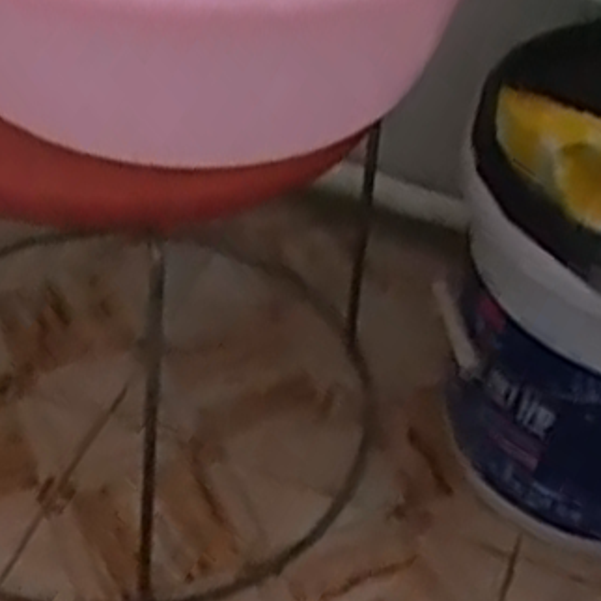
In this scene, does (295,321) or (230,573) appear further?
(295,321)

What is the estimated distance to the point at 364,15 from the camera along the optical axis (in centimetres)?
62.4

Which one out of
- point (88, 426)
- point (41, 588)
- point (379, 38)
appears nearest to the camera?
point (379, 38)

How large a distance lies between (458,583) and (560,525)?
0.080 meters

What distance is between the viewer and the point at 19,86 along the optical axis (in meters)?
0.569

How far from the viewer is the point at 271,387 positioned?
88.7 cm

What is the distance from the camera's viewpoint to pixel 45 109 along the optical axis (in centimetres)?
57.6

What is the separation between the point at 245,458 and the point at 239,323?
0.130m

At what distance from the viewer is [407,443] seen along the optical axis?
2.740ft

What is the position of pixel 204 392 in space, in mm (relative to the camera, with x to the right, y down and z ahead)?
(-69, 67, 891)

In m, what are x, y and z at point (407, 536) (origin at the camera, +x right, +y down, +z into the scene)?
(0.070, 0.154, 0.808)

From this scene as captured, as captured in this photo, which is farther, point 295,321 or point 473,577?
point 295,321

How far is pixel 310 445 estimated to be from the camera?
0.898m

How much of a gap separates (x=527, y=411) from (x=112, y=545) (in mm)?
277

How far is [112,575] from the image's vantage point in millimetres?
780

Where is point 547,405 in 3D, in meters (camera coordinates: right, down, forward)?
(0.145, 0.062, 0.735)

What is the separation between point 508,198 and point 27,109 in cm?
26.2

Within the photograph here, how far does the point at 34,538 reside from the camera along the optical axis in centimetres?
78.4

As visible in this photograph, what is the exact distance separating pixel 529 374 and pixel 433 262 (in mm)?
264

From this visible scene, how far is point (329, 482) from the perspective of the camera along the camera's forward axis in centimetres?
90.4

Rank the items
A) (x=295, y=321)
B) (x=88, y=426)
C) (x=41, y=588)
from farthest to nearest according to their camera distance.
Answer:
(x=295, y=321)
(x=88, y=426)
(x=41, y=588)

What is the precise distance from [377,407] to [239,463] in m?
0.105
